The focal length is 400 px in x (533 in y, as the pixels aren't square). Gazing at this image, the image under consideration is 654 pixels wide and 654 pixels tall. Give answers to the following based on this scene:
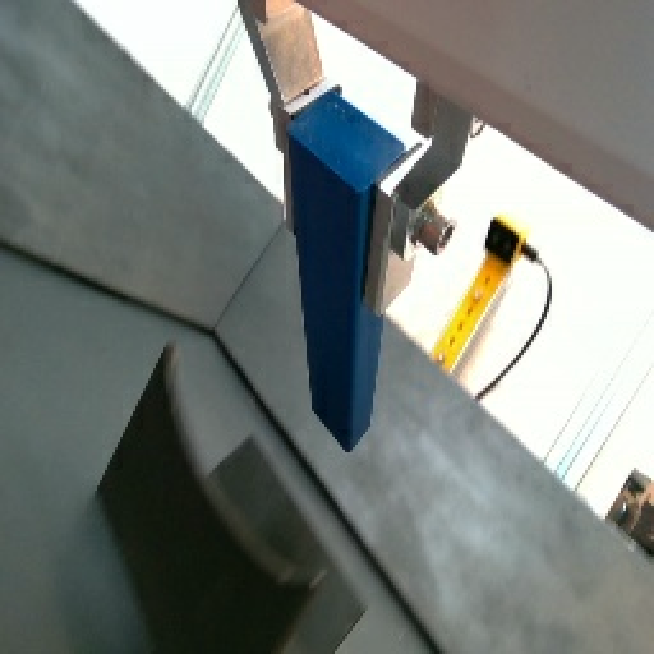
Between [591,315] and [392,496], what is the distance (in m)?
0.336

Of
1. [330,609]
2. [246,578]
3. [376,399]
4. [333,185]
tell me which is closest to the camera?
[333,185]

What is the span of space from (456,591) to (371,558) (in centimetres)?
7.5

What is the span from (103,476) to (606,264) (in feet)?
1.940

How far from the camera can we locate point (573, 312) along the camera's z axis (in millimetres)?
525

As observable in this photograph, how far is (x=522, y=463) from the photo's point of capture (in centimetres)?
42.2

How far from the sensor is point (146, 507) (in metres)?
0.195

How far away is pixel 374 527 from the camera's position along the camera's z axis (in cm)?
37.3

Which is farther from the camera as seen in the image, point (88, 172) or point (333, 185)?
point (88, 172)

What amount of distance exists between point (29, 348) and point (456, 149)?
28.2cm

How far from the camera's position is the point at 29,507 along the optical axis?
18.3 centimetres

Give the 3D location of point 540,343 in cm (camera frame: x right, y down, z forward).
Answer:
(29.9, 1.4, 53.7)

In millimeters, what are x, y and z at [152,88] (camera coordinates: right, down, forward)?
(-195, -211, 462)

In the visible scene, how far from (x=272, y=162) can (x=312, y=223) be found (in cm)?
75.4

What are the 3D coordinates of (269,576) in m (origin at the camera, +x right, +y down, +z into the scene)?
(-0.019, 0.072, 0.154)

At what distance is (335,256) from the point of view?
0.445 ft

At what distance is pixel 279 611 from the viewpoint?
0.149 meters

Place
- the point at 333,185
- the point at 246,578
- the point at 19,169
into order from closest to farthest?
the point at 333,185
the point at 246,578
the point at 19,169

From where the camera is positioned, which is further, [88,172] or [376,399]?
[376,399]

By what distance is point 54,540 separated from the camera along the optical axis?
18.0cm

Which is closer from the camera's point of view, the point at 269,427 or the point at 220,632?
the point at 220,632

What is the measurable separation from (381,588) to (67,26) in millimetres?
492

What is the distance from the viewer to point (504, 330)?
22.42 inches
